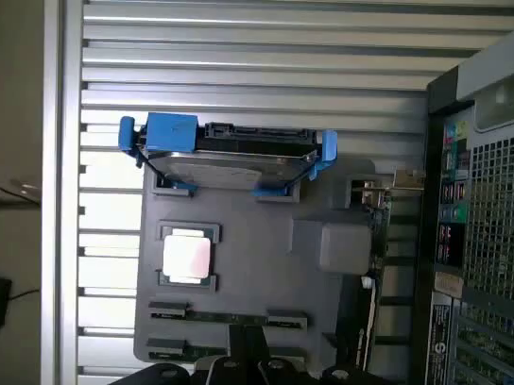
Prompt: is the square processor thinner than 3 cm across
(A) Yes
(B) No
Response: B

